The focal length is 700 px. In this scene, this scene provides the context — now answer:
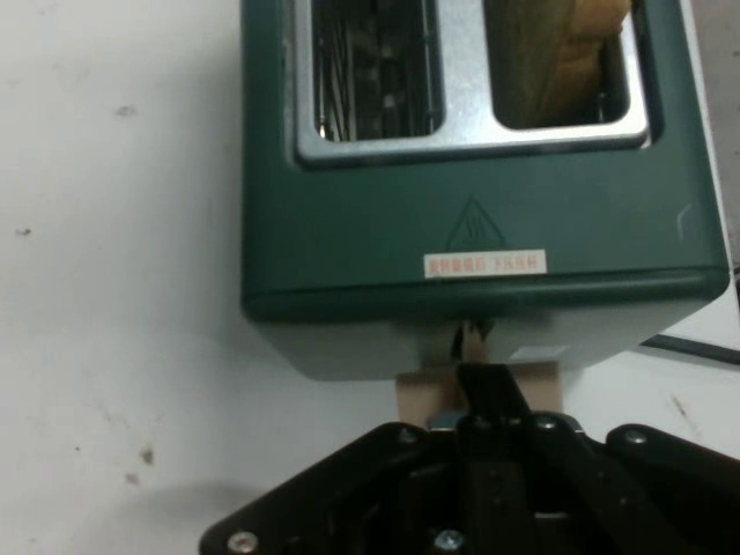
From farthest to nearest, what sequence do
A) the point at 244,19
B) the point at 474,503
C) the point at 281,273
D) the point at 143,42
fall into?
the point at 143,42 > the point at 244,19 > the point at 281,273 > the point at 474,503

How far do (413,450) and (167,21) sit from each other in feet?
1.08

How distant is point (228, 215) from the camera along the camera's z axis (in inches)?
13.93

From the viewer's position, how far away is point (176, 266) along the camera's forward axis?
1.142 ft

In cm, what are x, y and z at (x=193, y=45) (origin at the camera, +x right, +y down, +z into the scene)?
(-9.6, -12.5, 38.1)

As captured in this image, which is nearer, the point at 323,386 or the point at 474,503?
the point at 474,503

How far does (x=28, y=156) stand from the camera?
0.37 metres

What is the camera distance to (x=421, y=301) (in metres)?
0.18

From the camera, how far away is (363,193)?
182mm

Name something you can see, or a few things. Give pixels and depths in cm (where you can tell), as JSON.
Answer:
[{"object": "lever", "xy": [423, 392]}, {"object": "toaster", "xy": [464, 207], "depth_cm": 17.9}, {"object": "toast", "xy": [568, 58], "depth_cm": 18.8}]

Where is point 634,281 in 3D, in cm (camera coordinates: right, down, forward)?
(6.6, 0.1, 17.5)

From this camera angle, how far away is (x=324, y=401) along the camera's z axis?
327 mm

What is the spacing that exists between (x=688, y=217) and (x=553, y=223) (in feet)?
0.11

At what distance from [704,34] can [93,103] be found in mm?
921

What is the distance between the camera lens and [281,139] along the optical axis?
0.19 meters

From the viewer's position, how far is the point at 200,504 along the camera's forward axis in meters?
0.32

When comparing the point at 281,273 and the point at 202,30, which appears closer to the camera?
the point at 281,273

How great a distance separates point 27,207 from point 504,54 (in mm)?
255
